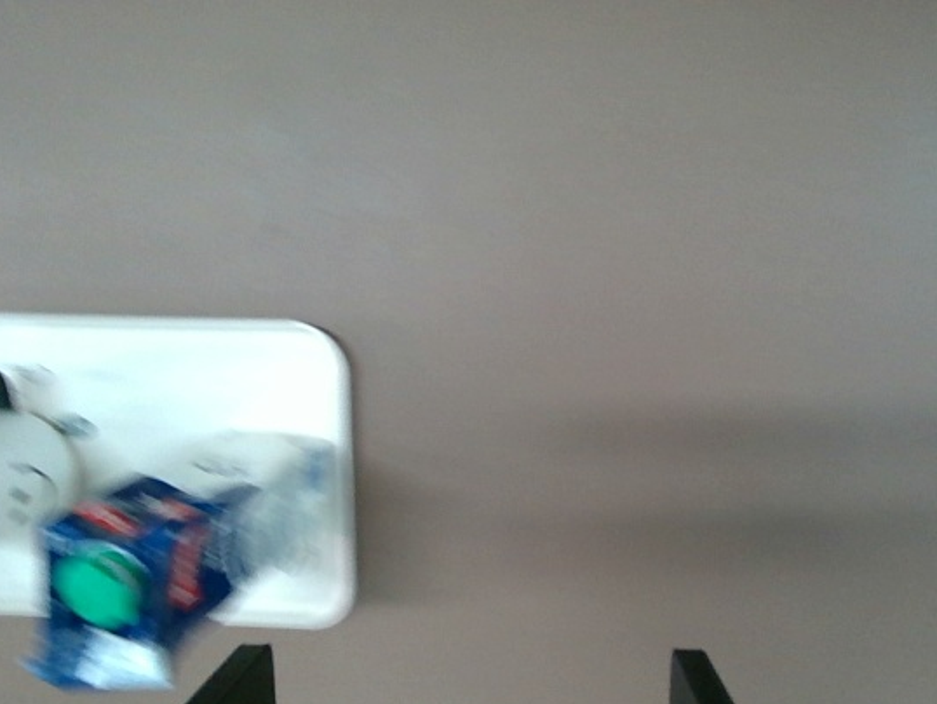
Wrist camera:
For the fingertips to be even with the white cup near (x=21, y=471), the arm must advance 10.6 in.
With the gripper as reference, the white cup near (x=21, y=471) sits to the left.
